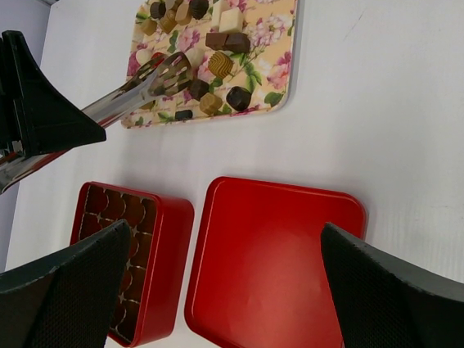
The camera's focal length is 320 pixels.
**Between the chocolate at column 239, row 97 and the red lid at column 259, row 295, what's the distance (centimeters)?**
approx 22.3 centimeters

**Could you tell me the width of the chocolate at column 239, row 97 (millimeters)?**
That'd be about 29 millimeters.

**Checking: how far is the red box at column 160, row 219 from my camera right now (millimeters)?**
368 millimeters or so.

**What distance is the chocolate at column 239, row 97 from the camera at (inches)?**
I'd say 14.7 inches.

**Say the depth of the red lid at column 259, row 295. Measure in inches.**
Close to 13.4 inches.

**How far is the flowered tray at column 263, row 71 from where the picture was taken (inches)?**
Approximately 14.7 inches.

